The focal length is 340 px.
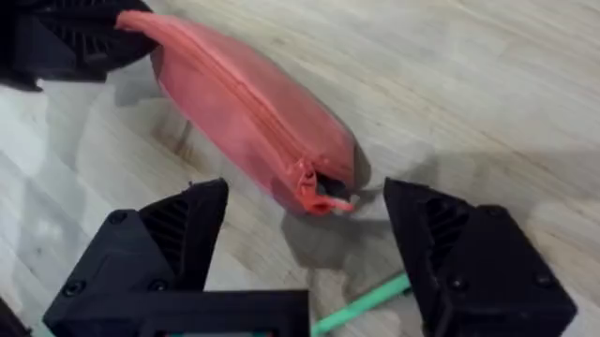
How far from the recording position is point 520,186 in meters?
0.242

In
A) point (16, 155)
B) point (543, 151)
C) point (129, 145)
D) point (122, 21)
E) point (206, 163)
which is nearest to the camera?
point (543, 151)

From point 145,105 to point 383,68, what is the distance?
0.822 ft

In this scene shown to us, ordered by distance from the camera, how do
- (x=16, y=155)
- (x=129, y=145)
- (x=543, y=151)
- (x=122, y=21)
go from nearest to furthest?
(x=543, y=151) < (x=122, y=21) < (x=129, y=145) < (x=16, y=155)

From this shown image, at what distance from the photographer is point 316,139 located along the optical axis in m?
0.226

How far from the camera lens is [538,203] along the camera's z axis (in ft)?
0.780

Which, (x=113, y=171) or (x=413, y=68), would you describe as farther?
(x=113, y=171)

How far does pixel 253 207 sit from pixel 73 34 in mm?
198

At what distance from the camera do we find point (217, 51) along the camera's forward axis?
0.757 feet

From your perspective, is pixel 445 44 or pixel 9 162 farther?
pixel 9 162

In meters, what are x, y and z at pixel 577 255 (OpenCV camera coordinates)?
(0.183, 0.061, 0.228)

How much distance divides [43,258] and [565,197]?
0.528 meters

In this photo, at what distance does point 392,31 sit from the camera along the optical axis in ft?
0.919

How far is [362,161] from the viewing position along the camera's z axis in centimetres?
28.3

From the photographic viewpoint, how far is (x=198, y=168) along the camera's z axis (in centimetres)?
33.9

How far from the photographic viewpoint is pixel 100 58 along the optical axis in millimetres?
263

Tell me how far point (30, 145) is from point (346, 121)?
404 mm

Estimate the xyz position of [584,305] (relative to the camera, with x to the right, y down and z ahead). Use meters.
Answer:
(0.184, 0.094, 0.225)

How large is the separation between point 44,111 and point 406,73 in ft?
1.409

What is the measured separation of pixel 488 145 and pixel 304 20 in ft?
0.614

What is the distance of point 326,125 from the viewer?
0.251 meters

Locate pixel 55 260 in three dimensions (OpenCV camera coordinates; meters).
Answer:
(-0.291, 0.114, 0.402)

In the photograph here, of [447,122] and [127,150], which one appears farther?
[127,150]
